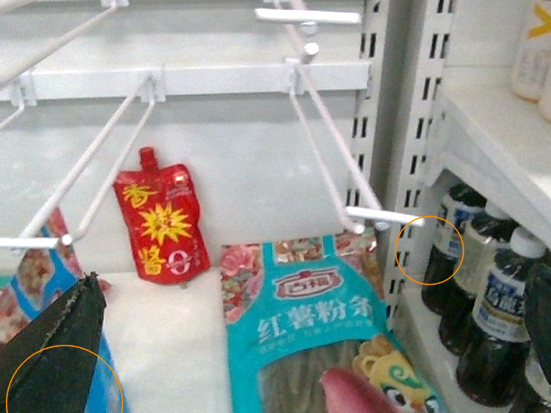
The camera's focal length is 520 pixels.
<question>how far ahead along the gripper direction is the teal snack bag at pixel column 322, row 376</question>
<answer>roughly 24.0 centimeters</answer>
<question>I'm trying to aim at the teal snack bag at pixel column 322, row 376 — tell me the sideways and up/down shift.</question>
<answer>4.5 centimeters to the right, then 32.4 centimeters down</answer>
